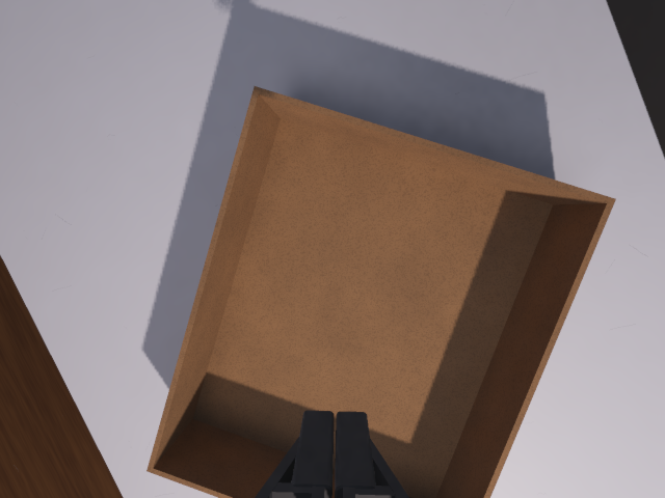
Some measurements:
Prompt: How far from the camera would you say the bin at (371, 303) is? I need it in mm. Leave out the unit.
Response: 298

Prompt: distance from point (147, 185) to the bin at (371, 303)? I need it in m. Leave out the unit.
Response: 0.212

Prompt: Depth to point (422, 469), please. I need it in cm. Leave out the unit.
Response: 31.0

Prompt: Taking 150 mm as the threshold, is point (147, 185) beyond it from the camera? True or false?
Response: true

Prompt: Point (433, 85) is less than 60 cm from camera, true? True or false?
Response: true

